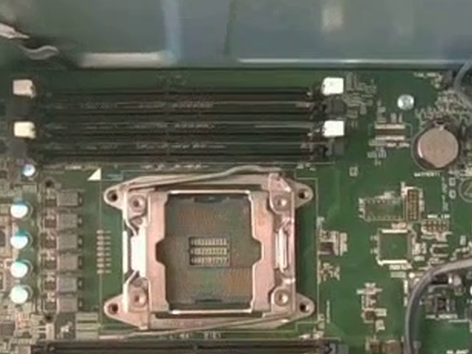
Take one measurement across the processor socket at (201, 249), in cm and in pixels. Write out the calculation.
Actual size ~ 8.3 cm
Edge pixels: (125, 250), (295, 248)
Size in the image = sqrt((295 - 125)**2 + (250 - 248)**2) = 170 px
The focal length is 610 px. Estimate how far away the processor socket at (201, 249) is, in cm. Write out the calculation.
Depth = focal length * actual size / size in the image = 610 * 8.3 / 170 = 29.8 cm
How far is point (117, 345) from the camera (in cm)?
29.7
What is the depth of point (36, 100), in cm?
29.3
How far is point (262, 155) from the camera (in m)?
0.298
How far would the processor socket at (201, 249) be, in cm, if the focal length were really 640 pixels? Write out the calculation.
Depth = focal length * actual size / size in the image = 640 * 8.3 / 170 = 31.2 cm
